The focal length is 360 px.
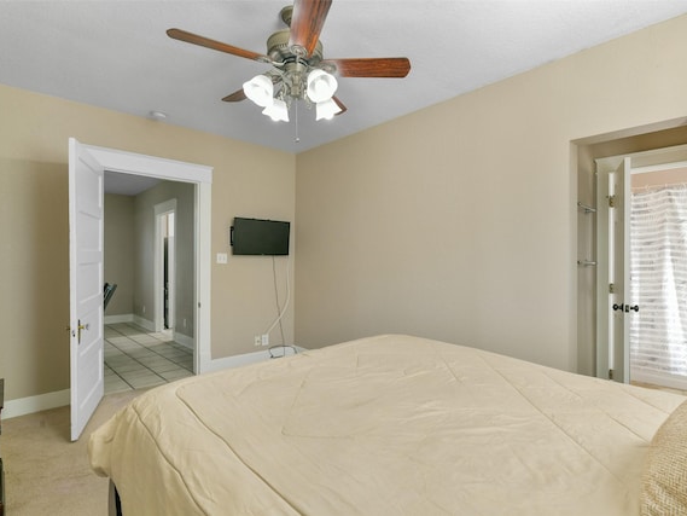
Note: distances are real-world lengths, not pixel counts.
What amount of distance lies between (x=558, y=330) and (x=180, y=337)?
4.86 m

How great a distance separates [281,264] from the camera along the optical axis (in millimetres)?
4450

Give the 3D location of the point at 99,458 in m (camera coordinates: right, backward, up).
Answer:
(-0.94, -1.44, -0.77)

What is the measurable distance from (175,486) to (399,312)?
8.12 ft

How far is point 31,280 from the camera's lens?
299 centimetres

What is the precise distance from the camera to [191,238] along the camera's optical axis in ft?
16.6

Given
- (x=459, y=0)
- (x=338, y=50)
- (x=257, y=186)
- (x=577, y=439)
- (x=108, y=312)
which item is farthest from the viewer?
(x=108, y=312)

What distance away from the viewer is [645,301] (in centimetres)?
344

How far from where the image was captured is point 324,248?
4.09 m

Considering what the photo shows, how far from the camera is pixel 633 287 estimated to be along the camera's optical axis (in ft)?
11.5

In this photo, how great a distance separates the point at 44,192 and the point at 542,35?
3.74m

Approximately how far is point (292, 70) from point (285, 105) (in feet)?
0.94

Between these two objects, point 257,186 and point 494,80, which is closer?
point 494,80

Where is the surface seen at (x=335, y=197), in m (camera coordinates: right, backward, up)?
(-0.08, -3.94, 0.65)

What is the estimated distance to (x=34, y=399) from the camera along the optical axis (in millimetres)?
2997

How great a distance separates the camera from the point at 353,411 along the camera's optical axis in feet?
4.08

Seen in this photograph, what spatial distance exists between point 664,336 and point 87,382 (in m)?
5.00

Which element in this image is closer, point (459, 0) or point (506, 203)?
point (459, 0)

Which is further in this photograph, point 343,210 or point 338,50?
point 343,210

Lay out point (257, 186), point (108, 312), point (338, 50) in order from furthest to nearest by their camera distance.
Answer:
point (108, 312)
point (257, 186)
point (338, 50)

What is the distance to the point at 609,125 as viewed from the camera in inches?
81.0

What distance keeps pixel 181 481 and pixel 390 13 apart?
2.15 m

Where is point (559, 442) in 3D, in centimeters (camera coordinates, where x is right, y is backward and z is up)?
(61, -100, -52)
